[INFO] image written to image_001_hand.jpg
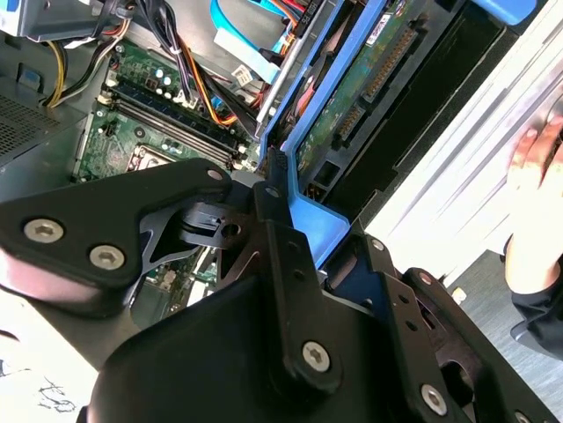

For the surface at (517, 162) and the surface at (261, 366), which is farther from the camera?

The surface at (517, 162)

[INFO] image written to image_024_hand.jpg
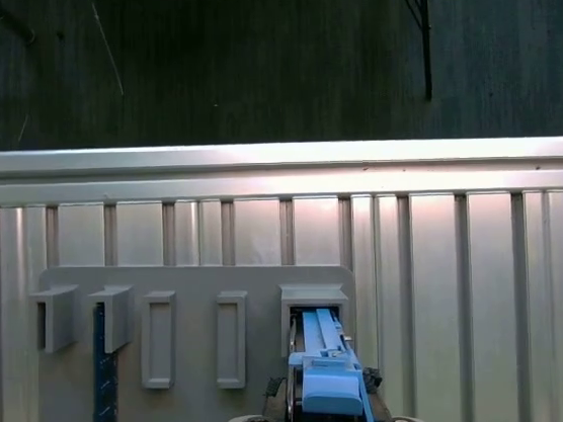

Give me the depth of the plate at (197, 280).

About 10 inches

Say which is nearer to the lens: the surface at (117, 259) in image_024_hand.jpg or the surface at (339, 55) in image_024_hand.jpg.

The surface at (117, 259) in image_024_hand.jpg

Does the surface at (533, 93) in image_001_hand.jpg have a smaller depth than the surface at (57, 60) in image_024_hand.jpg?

Yes

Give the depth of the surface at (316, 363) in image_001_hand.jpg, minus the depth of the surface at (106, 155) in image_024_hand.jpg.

-8 inches

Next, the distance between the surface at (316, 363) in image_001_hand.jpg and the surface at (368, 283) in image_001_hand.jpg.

About 2 inches

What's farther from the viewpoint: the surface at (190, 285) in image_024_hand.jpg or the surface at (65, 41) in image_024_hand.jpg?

The surface at (65, 41) in image_024_hand.jpg

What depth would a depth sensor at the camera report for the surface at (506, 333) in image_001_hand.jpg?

About 70 inches

